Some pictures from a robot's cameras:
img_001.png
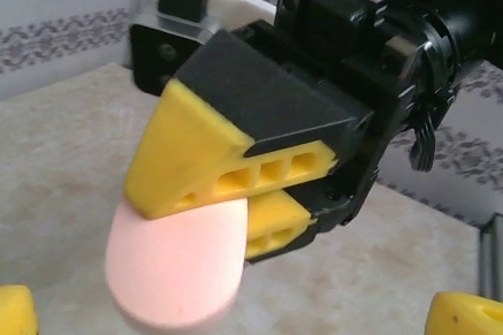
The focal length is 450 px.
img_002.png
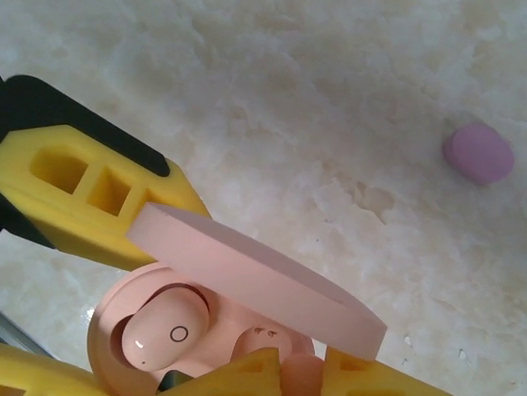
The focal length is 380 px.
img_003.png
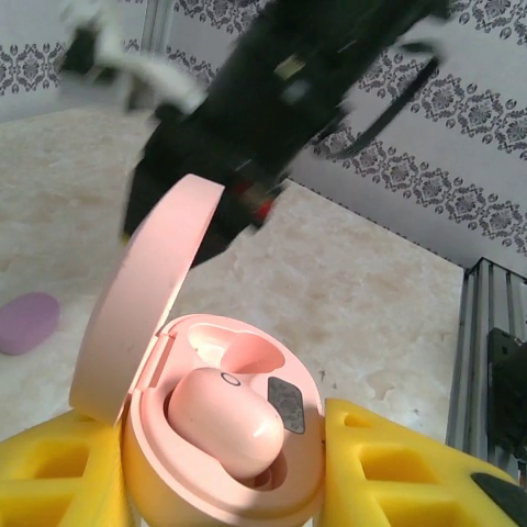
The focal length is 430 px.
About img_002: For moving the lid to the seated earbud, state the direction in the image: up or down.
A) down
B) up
A) down
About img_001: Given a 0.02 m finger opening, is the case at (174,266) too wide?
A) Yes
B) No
A) Yes
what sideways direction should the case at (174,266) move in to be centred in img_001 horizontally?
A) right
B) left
A) right
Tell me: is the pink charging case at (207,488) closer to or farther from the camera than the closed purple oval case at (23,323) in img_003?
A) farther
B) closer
B) closer
